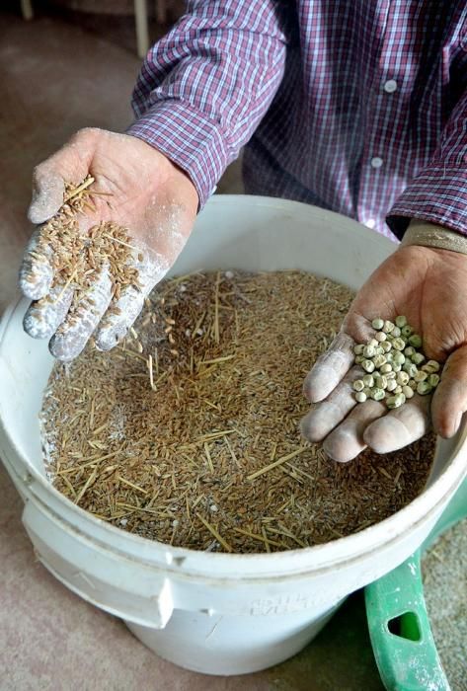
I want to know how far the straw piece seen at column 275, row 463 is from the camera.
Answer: 0.758 m.
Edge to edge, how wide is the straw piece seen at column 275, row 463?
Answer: 0.004 m.
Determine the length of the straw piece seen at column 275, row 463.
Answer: 0.048 m.
